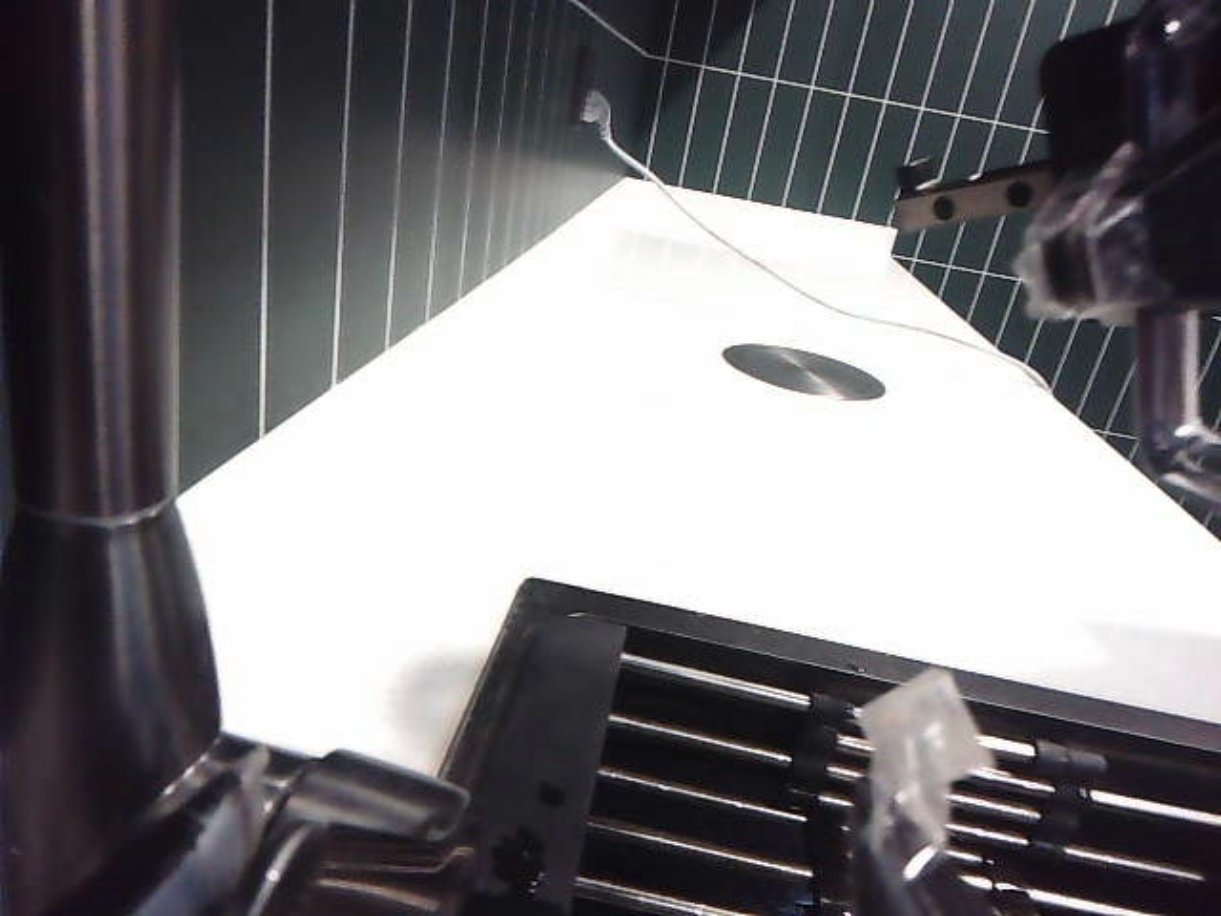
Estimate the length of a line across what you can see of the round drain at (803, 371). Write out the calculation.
Real size ≈ 16.7 cm
Opposite edges: (723, 355), (884, 387)
Size in the image = sqrt((884 - 723)^2 + (387 - 355)^2) = 164 px
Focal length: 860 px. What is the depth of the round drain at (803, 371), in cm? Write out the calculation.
Depth = focal length * real size / size in the image = 860 * 16.7 / 164 = 87.6 cm
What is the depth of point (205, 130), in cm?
29.3
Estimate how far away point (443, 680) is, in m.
0.346
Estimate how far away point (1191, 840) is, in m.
0.390
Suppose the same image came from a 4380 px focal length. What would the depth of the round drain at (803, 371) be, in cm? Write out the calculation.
Depth = focal length * real size / size in the image = 4380 * 16.7 / 164 = 446.0 cm
